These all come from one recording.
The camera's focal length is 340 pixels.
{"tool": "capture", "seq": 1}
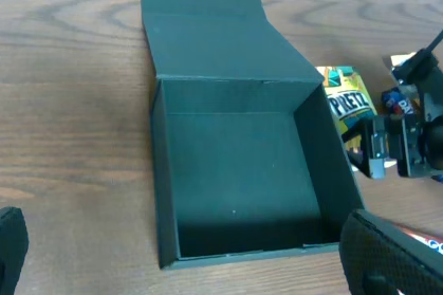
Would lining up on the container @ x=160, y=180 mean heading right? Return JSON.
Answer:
{"value": false}
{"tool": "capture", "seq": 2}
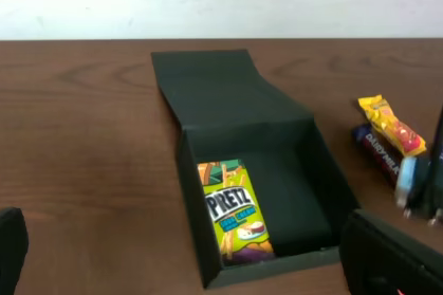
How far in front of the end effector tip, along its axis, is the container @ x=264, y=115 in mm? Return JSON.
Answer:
{"value_mm": 373}
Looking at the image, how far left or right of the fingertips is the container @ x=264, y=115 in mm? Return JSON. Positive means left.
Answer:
{"left_mm": -122}
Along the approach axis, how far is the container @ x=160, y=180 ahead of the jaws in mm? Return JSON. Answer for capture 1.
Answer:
{"value_mm": 220}
